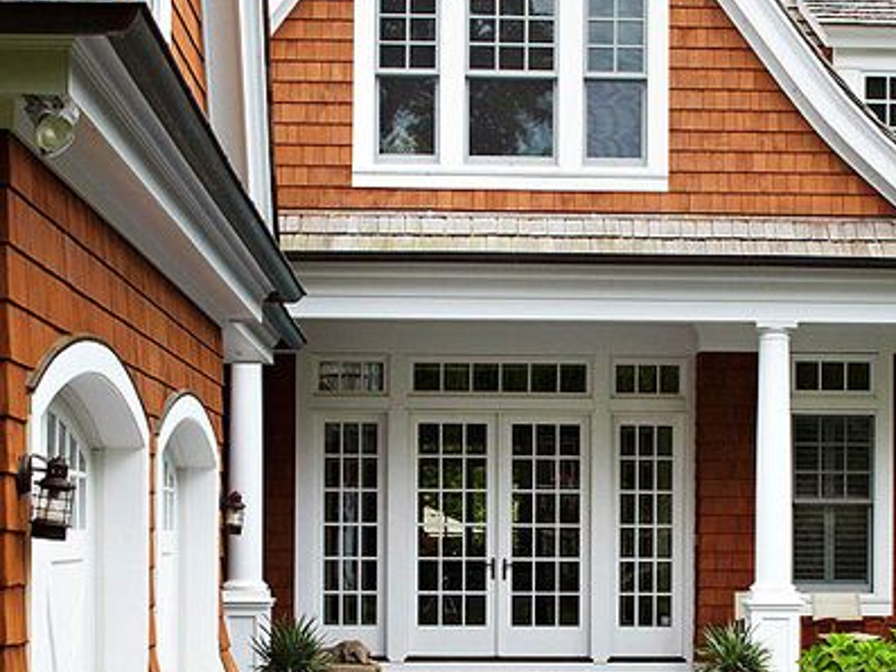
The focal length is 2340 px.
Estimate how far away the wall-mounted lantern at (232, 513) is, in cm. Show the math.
Opposite edges: (234, 490), (234, 536)
True size ≈ 28.6 cm
Size in the image = 536 − 490 = 46 px
Depth = focal length × true size / size in the image = 2340 × 28.6 / 46 = 1454.9 cm
